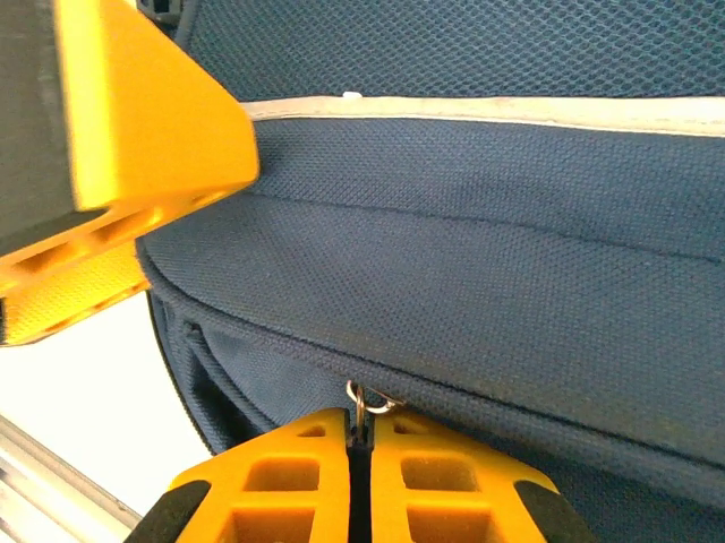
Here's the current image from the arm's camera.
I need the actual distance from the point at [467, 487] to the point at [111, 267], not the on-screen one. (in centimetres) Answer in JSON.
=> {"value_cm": 10.3}
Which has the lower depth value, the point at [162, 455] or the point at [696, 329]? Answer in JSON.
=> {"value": "point at [696, 329]"}
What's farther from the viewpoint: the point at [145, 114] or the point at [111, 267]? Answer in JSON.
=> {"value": "point at [111, 267]"}
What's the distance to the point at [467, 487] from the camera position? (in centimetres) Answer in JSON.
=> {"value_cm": 6.8}
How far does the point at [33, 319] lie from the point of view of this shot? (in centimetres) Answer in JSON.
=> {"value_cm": 11.1}
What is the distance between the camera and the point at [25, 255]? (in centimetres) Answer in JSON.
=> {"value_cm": 5.8}
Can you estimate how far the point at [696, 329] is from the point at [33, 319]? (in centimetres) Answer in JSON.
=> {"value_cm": 14.2}
